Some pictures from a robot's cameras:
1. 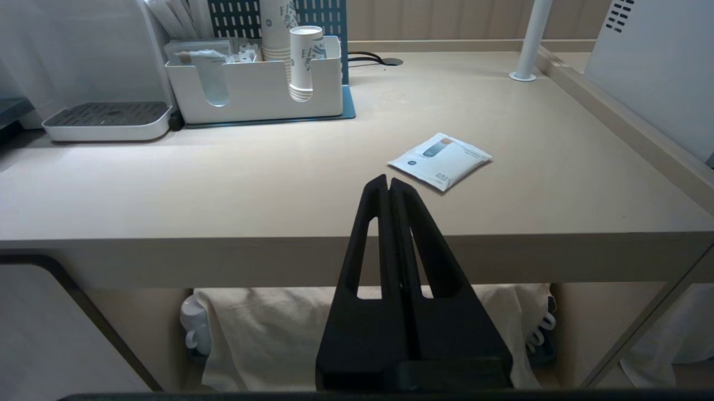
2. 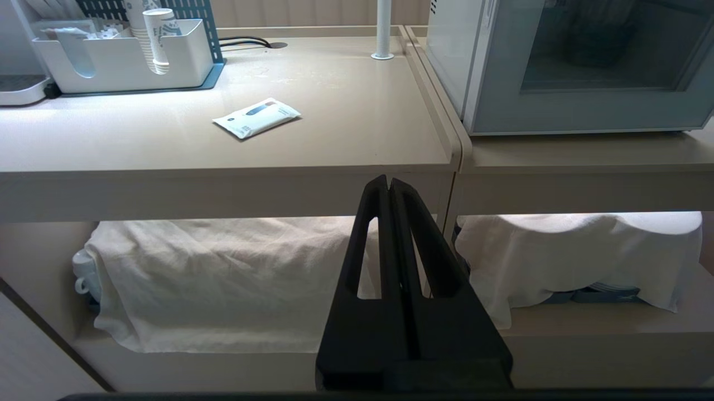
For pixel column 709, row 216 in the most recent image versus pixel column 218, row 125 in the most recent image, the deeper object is pixel column 709, row 216 in the most recent image.
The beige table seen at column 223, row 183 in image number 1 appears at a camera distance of 50.3 cm.
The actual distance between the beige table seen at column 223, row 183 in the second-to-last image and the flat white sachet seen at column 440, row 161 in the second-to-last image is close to 30.8 cm.
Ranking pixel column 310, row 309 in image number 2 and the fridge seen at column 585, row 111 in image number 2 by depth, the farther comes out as pixel column 310, row 309 in image number 2.
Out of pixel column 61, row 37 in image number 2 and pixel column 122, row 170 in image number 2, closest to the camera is pixel column 122, row 170 in image number 2.
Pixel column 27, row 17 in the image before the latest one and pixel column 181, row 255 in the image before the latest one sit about 47.2 cm from each other.
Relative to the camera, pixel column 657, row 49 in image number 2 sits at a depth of 59.2 cm.
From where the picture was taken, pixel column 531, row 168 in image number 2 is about 53.3 cm away.
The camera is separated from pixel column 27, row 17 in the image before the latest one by 56.1 cm.
